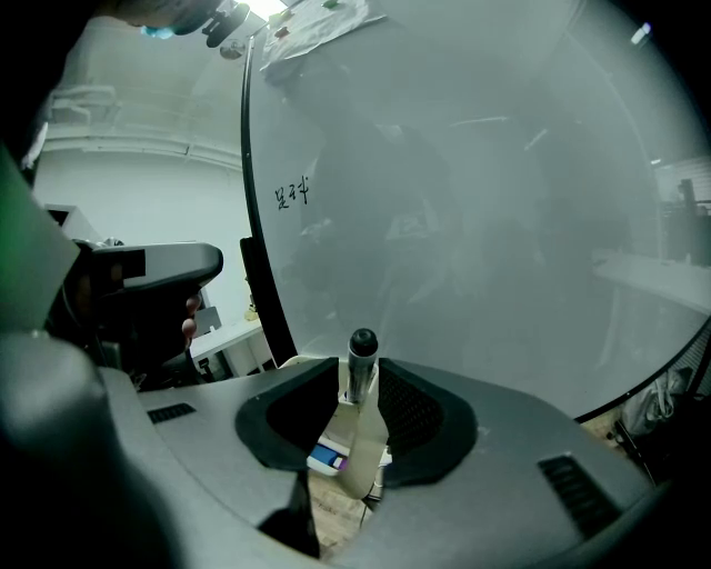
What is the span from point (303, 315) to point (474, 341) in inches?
6.89

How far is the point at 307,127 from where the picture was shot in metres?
0.137

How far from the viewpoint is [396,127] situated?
0.109m

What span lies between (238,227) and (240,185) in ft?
2.366

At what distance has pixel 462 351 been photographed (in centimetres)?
12.7

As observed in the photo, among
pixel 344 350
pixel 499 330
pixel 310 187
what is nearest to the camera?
pixel 499 330

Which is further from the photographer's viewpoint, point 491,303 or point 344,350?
point 344,350

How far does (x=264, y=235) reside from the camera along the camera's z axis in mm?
186

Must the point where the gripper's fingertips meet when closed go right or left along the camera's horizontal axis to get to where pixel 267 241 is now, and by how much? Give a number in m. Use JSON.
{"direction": "left", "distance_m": 0.101}

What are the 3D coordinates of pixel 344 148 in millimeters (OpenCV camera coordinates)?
(-10, -120, 129)

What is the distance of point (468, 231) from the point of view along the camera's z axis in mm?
110

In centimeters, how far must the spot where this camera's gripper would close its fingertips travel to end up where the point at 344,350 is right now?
7.2

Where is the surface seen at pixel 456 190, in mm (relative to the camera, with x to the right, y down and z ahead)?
(75, -67, 106)

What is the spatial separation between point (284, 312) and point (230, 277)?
7.302 feet

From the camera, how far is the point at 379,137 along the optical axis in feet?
0.382

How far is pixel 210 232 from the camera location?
167.8 cm

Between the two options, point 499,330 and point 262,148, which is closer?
point 499,330

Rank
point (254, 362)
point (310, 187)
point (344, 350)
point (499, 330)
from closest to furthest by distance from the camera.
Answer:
point (499, 330), point (310, 187), point (344, 350), point (254, 362)

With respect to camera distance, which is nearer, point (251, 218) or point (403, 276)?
point (403, 276)

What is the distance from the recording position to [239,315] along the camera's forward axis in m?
1.845

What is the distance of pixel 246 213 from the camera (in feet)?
6.918

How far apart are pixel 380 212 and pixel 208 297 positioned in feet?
7.437

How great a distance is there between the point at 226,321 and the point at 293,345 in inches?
83.58

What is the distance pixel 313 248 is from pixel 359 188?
0.071 metres

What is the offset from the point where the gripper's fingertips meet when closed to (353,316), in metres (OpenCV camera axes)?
(0.005, -0.018, 0.055)

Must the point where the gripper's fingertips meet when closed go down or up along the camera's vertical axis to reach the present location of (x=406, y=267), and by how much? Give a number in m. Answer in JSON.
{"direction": "up", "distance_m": 0.064}

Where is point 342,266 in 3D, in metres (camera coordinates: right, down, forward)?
(-0.012, -0.013, 0.155)
